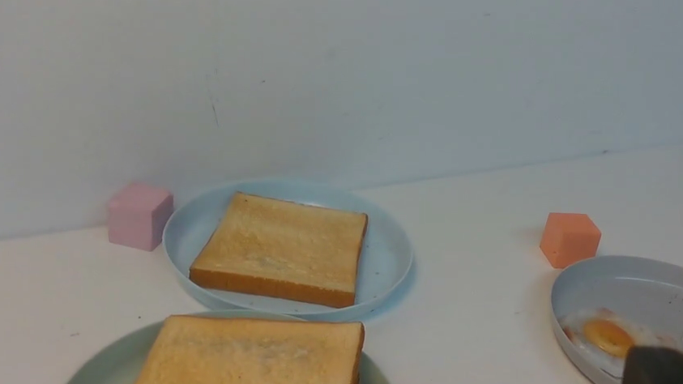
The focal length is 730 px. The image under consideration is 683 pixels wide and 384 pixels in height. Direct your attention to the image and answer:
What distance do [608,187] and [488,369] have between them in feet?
1.11

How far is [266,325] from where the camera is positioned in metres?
0.42

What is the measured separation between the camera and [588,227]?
59.4cm

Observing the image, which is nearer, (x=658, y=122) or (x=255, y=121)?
(x=255, y=121)

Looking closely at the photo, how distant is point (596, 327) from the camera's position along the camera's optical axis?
523 mm

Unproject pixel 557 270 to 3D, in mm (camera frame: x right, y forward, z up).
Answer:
(181, 600, -66)

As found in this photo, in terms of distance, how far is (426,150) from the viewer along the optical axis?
2.307ft

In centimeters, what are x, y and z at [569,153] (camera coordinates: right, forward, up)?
(24.8, 78.4, 4.2)

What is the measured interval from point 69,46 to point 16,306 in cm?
17.9

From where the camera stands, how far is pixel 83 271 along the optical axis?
53.6 centimetres

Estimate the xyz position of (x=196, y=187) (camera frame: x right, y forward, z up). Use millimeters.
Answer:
(-120, 620, 3)

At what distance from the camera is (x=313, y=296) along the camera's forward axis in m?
0.52

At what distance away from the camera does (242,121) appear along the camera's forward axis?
23.91 inches

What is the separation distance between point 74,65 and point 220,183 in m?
0.15

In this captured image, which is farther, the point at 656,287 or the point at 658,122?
the point at 658,122

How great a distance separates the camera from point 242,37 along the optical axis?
1.874 ft

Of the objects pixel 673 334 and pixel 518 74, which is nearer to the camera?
pixel 673 334

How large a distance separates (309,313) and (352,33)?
0.785ft

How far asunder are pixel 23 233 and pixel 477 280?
350 mm

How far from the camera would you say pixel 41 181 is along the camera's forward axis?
1.843 feet

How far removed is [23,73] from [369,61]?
26.3 centimetres
